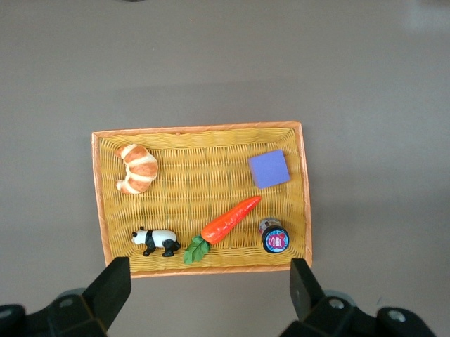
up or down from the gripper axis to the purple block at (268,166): up
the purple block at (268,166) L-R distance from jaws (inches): 3.4 to the right
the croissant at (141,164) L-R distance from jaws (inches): 6.0 to the left
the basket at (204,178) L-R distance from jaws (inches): 1.5 to the left
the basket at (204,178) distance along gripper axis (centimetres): 40.9
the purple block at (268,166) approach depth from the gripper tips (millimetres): 348
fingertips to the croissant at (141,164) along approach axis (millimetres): 360
